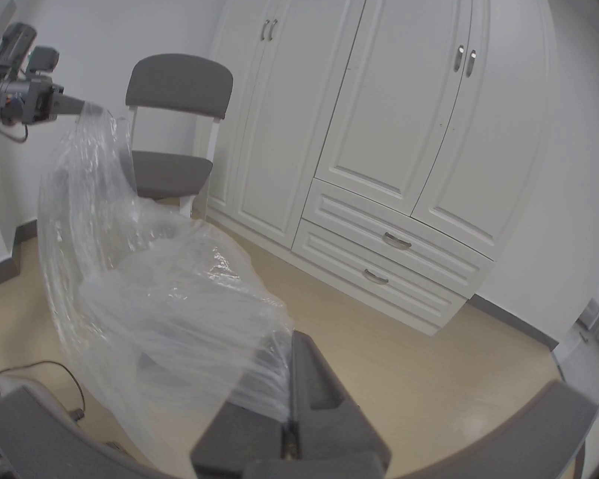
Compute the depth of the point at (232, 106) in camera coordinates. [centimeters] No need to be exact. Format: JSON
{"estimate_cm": 80}
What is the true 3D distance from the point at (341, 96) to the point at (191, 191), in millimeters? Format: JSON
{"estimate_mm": 622}
